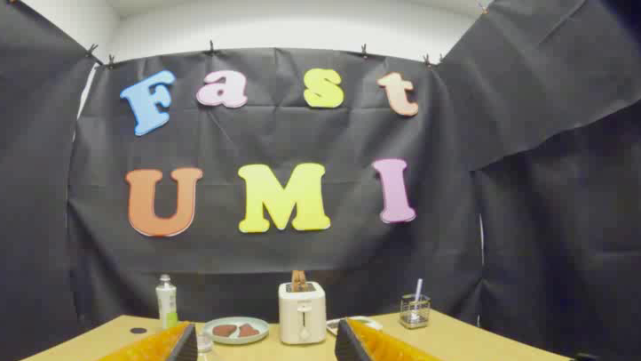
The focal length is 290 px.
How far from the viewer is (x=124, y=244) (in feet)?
2.70

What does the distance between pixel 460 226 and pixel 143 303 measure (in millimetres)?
1346

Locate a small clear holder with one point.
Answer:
(415, 311)

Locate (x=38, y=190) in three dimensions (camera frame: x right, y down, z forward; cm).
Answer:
(-95.6, 0.0, 62.2)

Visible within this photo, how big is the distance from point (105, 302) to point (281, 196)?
0.83 meters

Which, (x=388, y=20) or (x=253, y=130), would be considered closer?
(x=253, y=130)

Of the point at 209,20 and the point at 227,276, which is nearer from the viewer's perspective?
the point at 227,276

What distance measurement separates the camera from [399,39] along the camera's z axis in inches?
59.35

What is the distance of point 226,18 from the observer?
1.39 metres

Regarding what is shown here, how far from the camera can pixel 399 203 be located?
115.6 cm

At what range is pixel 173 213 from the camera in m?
0.94

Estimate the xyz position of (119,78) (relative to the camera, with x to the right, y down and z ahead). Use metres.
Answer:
(-0.926, -0.611, 1.048)

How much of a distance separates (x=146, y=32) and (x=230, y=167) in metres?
1.21

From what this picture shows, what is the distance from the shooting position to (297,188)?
42.87 inches

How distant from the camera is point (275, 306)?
0.90 metres

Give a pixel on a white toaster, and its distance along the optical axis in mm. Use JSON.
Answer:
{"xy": [302, 313], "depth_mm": 649}

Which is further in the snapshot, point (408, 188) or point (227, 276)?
point (408, 188)

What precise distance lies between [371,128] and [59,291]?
4.804 ft

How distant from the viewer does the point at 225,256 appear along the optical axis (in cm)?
92.5
